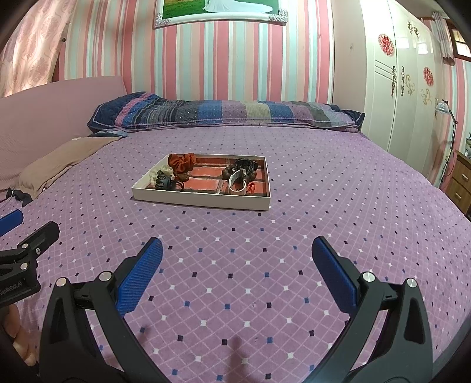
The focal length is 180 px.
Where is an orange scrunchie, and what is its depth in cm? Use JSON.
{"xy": [184, 164], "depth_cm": 51.7}
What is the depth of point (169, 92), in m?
1.597
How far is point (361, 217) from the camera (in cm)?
34.7
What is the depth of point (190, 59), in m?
1.429
